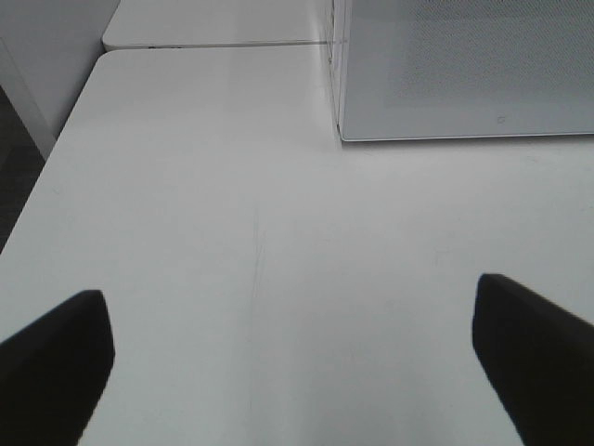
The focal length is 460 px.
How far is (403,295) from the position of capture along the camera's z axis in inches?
15.82

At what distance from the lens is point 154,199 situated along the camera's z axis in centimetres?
49.3

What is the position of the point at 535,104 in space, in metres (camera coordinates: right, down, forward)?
(0.257, -0.105, 0.493)

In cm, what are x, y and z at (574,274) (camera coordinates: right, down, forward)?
(24.7, 6.4, 41.1)

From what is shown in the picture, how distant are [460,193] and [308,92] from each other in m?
0.25

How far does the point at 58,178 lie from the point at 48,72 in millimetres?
150

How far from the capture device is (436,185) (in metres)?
0.49

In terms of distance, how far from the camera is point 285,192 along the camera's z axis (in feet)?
1.61

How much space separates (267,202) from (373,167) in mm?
125

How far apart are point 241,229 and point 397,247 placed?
0.15m

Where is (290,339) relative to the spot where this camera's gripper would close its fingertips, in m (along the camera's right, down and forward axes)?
(-0.004, 0.081, 0.258)

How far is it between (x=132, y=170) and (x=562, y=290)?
1.478ft

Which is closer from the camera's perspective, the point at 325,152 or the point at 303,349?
the point at 303,349

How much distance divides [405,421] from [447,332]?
8.2 centimetres

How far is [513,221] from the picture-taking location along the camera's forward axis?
45.3 centimetres

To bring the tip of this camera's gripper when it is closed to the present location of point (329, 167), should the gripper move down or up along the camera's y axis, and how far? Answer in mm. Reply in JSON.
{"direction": "up", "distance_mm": 71}

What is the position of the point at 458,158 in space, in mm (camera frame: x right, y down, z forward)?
(183, -50, 514)

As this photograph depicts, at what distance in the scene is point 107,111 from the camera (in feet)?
1.98

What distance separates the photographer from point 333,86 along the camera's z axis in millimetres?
579

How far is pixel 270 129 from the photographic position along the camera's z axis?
0.56m

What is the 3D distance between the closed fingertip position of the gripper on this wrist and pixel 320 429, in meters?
0.25

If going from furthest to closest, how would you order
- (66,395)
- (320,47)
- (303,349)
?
(320,47), (303,349), (66,395)

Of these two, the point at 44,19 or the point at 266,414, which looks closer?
the point at 266,414

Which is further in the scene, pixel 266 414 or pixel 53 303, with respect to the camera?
pixel 53 303

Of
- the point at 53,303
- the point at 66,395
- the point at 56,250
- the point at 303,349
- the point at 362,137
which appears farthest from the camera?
the point at 362,137

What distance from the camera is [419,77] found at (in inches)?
18.16

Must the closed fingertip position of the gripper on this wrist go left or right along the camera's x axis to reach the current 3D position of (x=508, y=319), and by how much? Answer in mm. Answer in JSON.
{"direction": "right", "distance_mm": 48}
